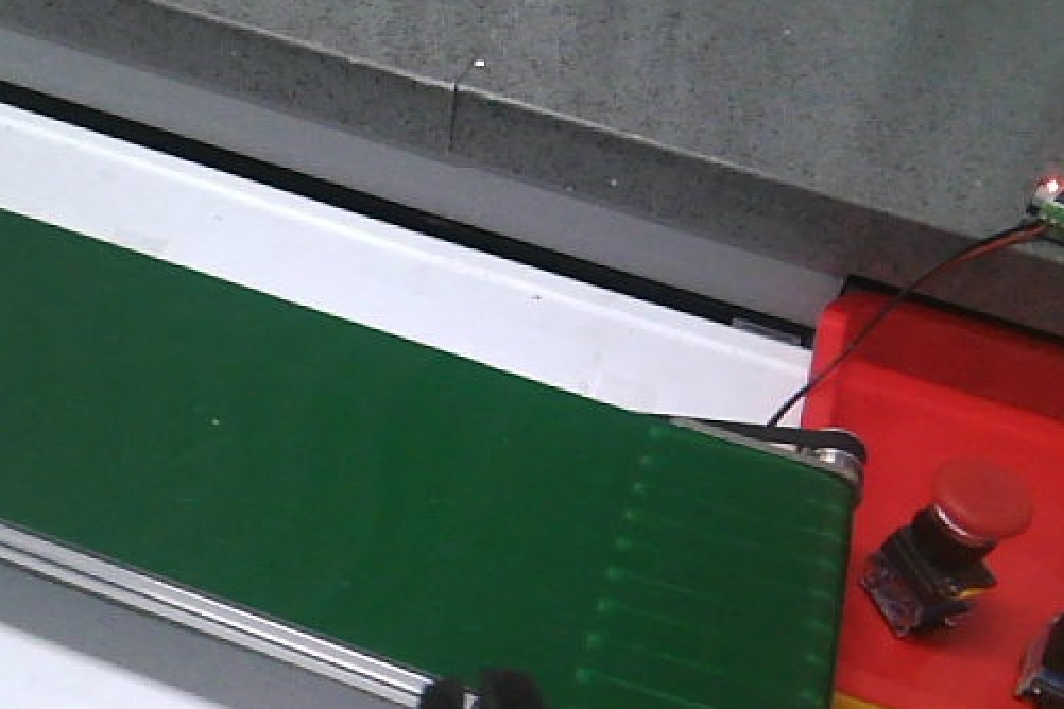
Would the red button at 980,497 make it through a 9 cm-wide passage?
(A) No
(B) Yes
(B)
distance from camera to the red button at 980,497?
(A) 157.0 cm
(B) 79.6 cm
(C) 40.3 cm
(C)
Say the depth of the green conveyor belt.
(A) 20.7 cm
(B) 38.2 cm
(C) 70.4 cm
(B)
